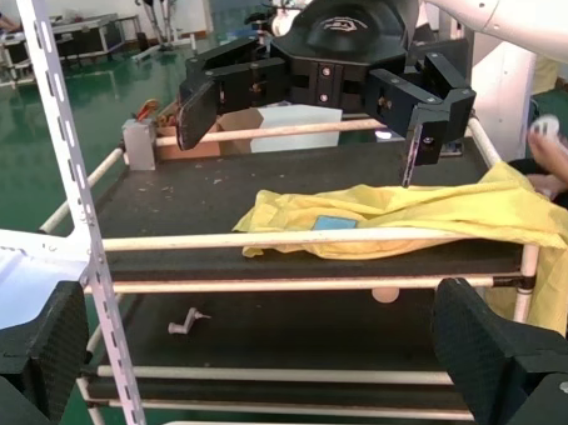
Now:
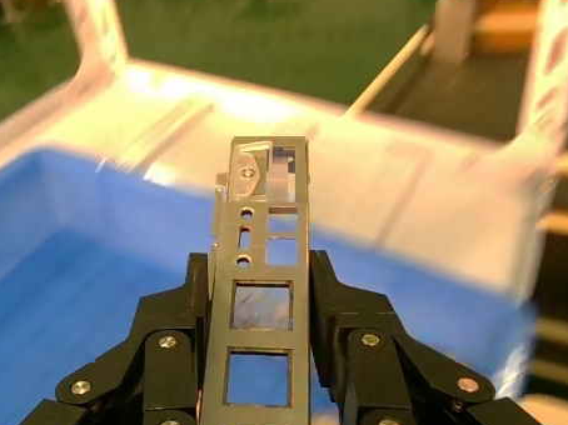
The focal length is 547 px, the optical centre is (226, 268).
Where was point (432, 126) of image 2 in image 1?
[122, 225]
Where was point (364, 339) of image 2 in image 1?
on the gripper
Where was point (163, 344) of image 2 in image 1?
on the gripper
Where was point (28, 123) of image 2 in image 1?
out of view
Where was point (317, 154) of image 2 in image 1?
out of view
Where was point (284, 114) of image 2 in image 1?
out of view
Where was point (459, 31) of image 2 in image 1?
[146, 147]
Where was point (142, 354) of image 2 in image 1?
on the gripper
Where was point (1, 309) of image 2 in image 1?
out of view
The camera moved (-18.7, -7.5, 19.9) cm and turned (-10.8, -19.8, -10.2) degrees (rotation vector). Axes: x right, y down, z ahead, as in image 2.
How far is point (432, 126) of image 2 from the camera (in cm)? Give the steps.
Same point in image 1: (122, 225)
Lens distortion: small
With the camera's turn undone = (122, 225) rotated by (10.8, 19.8, 10.2) degrees = (331, 117)
Shift in x = 331 - 432 = -101 px
Pixels from centre = 331 - 226 = 105 px
Depth = (focal length · move right - pixels from centre · move ahead) / shift = (547 · (-18.7) - 105 · 19.9) / (-101) = (-10228.9 - 2089.5) / (-101) = -12318.4 / (-101) = 122.0 cm
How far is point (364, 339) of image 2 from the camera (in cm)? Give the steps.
Same point in image 1: it moves with the camera, so can't triangulate
Depth by eye ≈ 11.8 cm
